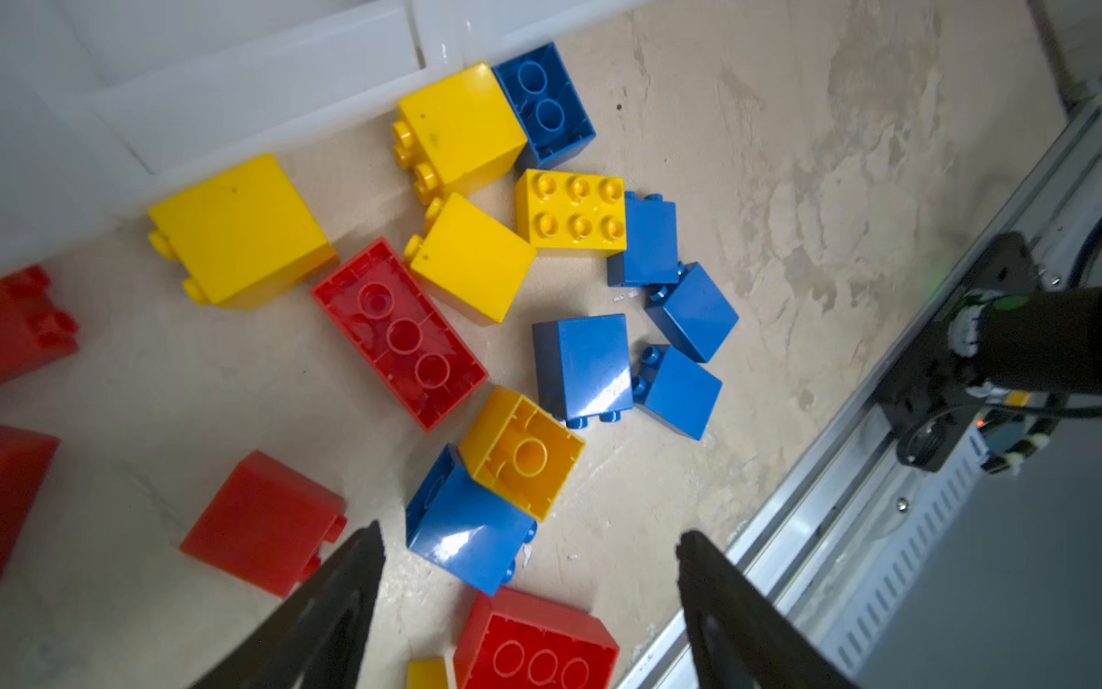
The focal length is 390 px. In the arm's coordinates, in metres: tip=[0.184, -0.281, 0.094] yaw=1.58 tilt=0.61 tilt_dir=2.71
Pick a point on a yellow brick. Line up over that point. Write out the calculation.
Yellow brick: pixel (239, 228)
Going straight down, the gripper lands at: (502, 498)
Gap right in the image ≈ -0.083 m
Gap up in the image ≈ 0.084 m
Image right, in the arm's axes = (cos(yaw), sin(yaw)) = (cos(1.58), sin(1.58)) = (-0.009, 1.000)
Image up, in the arm's axes = (-sin(yaw), cos(yaw)) = (-1.000, -0.009)
Move = gap right * image right + gap up * image up = -0.083 * (-0.009, 1.000) + 0.084 * (-1.000, -0.009) = (-0.083, -0.084) m
Goal = tip + move = (0.184, -0.281) + (-0.083, -0.084) = (0.101, -0.365) m
Length of the move = sqrt((-0.083)^2 + (-0.084)^2) = 0.118 m
Lined up before moving (within 0.02 m)? 0.118 >= 0.02, so no
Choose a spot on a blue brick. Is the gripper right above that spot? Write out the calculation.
Blue brick: pixel (583, 360)
Going straight down, the gripper lands at: (502, 498)
Gap right in the image ≈ 0.035 m
Gap up in the image ≈ 0.046 m
Image right, in the arm's axes = (cos(yaw), sin(yaw)) = (cos(1.58), sin(1.58)) = (-0.009, 1.000)
Image up, in the arm's axes = (-sin(yaw), cos(yaw)) = (-1.000, -0.009)
Move = gap right * image right + gap up * image up = 0.035 * (-0.009, 1.000) + 0.046 * (-1.000, -0.009) = (-0.046, 0.035) m
Goal = tip + move = (0.184, -0.281) + (-0.046, 0.035) = (0.138, -0.246) m
Length of the move = sqrt((-0.046)^2 + 0.035^2) = 0.058 m
Lined up (within 0.02 m)? 0.058 >= 0.02, so no
